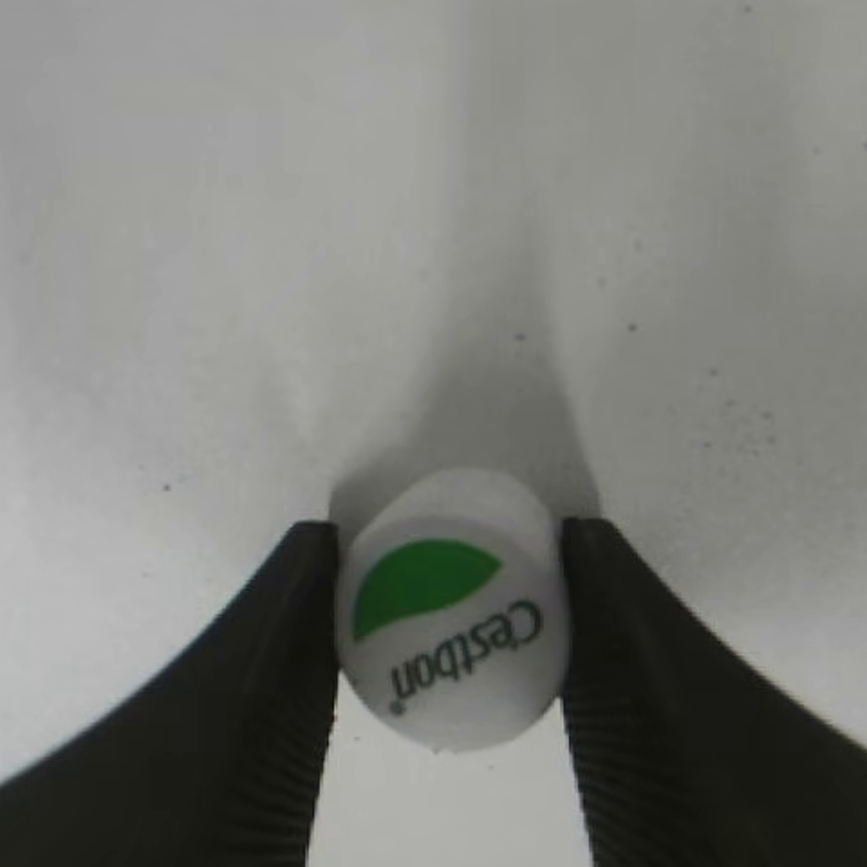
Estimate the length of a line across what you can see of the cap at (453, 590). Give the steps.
True span ≈ 3.5 cm
Edges: (453, 470), (453, 752)
Span in pixels = 752 − 470 = 282 px
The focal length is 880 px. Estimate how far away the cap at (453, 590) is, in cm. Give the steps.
Depth = focal length × true span ÷ span in pixels = 880 × 3.5 ÷ 282 = 10.9 cm
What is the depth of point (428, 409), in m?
0.113
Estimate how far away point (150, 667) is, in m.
0.130
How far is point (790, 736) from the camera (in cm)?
7.1
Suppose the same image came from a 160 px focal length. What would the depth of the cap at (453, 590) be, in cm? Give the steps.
Depth = focal length × true span ÷ span in pixels = 160 × 3.5 ÷ 282 = 2.0 cm
